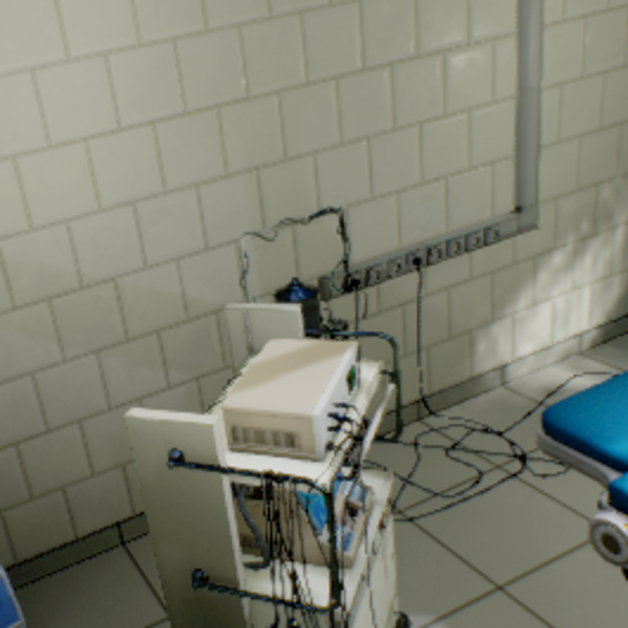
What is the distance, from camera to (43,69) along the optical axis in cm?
231

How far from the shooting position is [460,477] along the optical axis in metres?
3.29

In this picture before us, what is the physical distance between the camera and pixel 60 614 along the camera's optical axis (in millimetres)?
2620

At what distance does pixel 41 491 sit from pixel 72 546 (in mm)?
284

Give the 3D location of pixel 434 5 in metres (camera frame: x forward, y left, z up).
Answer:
(3.10, -0.42, 1.17)

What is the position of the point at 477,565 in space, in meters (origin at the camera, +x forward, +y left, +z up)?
(2.81, -0.54, -0.88)

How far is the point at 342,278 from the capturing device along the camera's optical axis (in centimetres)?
318

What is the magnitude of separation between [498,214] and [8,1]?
2281 mm

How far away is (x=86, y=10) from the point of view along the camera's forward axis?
2.34 metres

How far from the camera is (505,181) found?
141 inches

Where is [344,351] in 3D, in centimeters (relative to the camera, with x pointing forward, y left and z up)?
(186, -6, -9)

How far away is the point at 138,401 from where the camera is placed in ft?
9.34

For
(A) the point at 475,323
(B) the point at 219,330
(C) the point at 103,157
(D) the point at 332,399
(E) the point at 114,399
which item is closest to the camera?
(D) the point at 332,399

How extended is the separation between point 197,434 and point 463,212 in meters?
2.22

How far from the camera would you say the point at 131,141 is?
2.54 metres

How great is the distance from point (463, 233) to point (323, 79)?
0.97 metres

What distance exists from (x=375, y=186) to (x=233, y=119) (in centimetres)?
71

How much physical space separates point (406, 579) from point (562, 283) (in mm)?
1845

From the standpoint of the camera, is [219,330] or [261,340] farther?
[219,330]

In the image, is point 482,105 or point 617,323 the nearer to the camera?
point 482,105

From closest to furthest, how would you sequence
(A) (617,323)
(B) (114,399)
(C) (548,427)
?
(C) (548,427) < (B) (114,399) < (A) (617,323)

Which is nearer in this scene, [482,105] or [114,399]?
[114,399]

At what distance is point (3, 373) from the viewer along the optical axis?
250 cm
